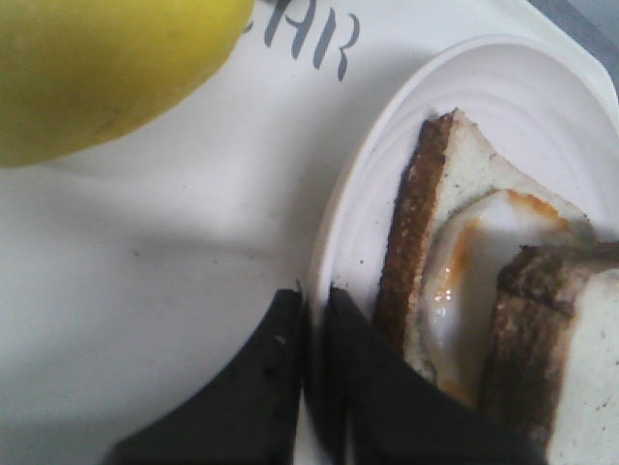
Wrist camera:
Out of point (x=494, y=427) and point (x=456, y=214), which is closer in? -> point (x=494, y=427)
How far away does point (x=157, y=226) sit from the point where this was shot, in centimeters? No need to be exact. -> 13
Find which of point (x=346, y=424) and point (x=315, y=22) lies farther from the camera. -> point (x=315, y=22)
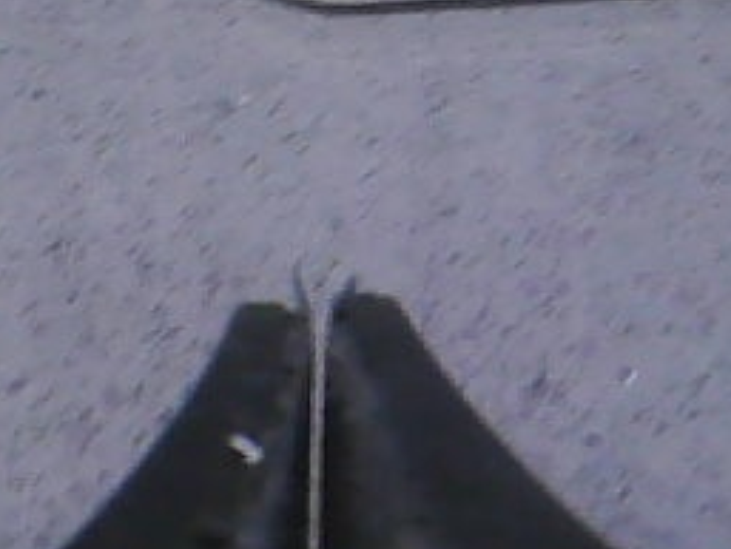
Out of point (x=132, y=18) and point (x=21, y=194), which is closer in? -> point (x=21, y=194)
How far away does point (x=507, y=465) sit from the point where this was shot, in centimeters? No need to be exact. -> 9
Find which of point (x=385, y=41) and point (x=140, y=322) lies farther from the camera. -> point (x=385, y=41)
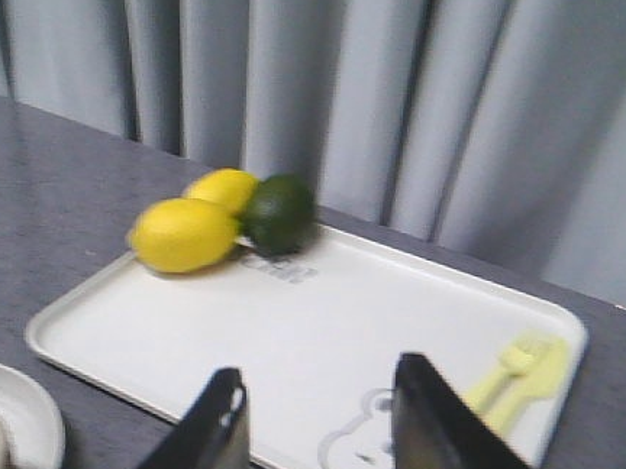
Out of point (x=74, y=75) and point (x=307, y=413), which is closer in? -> point (x=307, y=413)
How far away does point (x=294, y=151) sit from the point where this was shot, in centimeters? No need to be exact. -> 76
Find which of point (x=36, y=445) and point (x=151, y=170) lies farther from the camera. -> point (x=151, y=170)
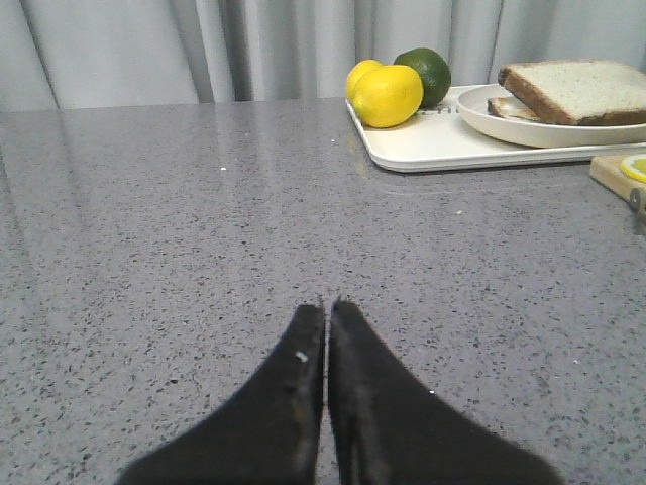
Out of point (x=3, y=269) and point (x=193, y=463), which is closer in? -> point (x=193, y=463)
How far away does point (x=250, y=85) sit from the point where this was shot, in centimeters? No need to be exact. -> 71
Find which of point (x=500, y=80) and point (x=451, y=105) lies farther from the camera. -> point (x=451, y=105)
